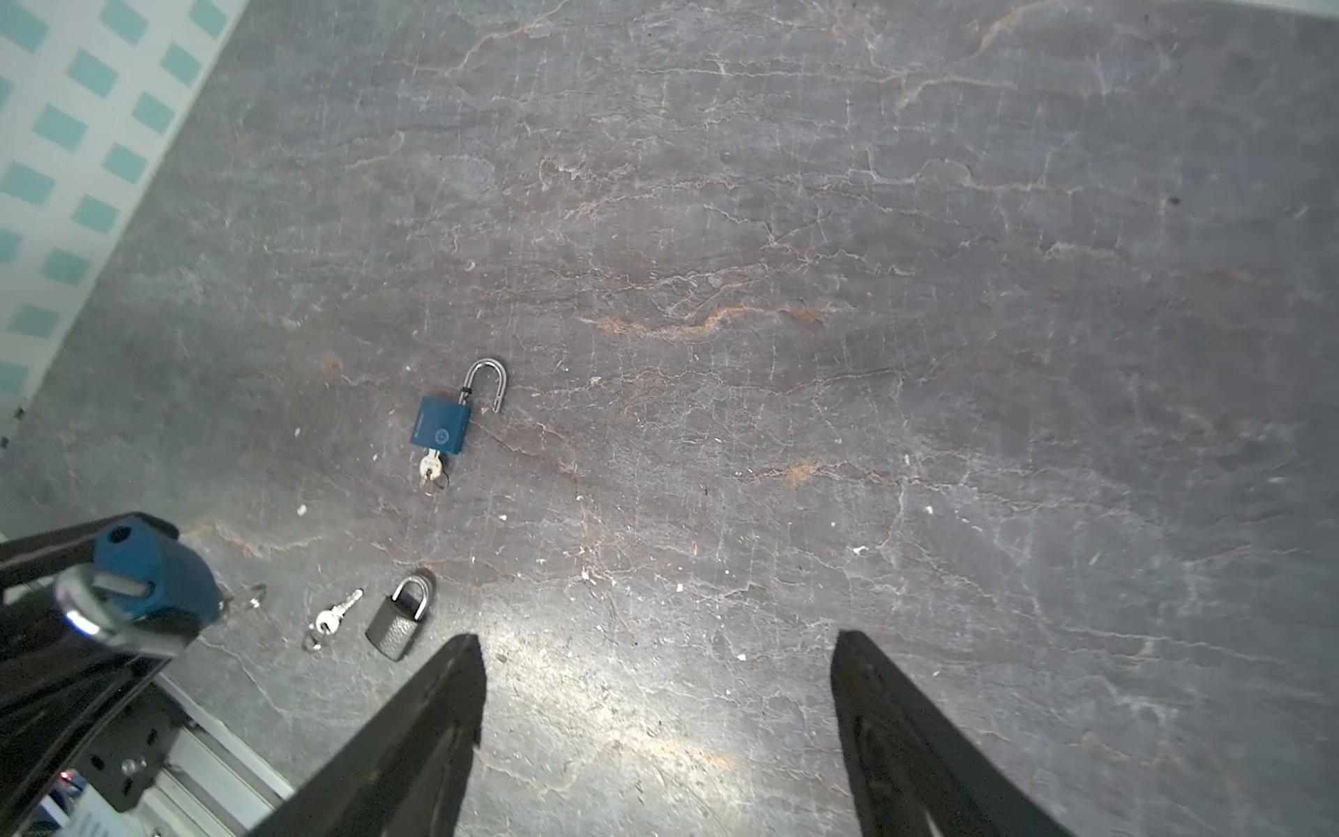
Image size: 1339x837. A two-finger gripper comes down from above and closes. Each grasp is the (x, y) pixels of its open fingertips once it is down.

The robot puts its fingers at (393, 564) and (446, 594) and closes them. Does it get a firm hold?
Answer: No

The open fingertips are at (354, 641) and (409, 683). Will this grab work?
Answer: No

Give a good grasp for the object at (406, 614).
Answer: [[379, 594], [433, 638]]

